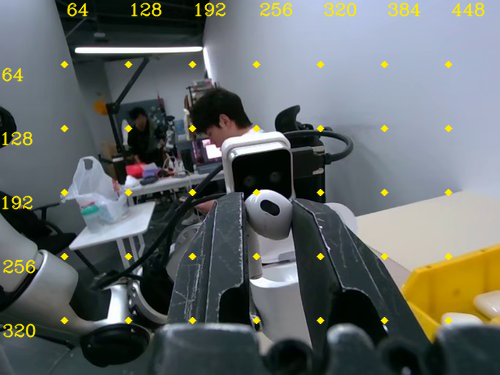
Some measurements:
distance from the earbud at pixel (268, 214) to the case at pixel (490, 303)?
0.416 m
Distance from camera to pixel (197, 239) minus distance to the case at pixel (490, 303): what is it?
-0.294 m
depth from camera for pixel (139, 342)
0.303 m
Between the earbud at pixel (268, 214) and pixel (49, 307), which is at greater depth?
Pixel (49, 307)
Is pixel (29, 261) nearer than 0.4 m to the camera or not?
Yes
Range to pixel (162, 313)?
0.306 m
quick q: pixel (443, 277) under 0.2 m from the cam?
No
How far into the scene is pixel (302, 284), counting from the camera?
0.082 m
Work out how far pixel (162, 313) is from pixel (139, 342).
0.037 m
